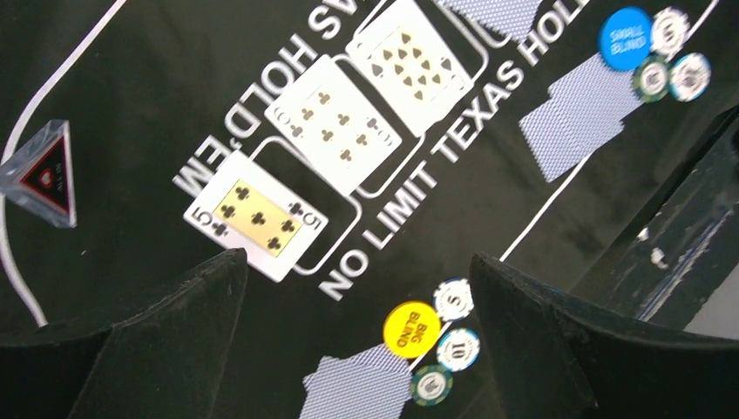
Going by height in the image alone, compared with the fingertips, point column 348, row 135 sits higher.
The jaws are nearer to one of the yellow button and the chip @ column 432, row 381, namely the yellow button.
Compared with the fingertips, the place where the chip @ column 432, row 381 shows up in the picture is lower.
